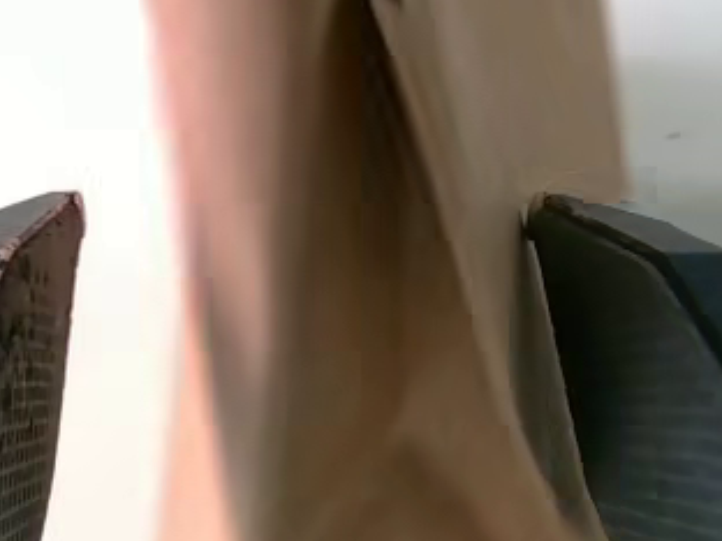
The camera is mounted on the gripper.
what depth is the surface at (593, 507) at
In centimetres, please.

9.5 cm or so.

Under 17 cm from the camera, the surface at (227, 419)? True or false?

True.

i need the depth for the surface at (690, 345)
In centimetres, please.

Approximately 7.6 cm.

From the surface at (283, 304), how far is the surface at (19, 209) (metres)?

Straight line: 0.028 m.

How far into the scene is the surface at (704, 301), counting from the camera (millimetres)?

The surface at (704, 301) sits about 77 mm away.

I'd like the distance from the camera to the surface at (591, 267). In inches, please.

The camera is 3.5 in from the surface at (591, 267).

